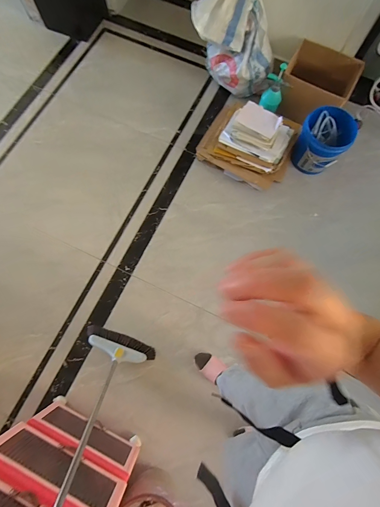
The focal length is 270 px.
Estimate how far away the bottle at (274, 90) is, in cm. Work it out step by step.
Endpoints: (284, 62), (268, 110)
Actual size ~ 28.2 cm
Size in pixels = sqrt((284 - 268)**2 + (110 - 62)**2) = 51 px
Distance from the camera = focal length * actual size / size in pixels = 270 * 28.2 / 51 = 149.3 cm
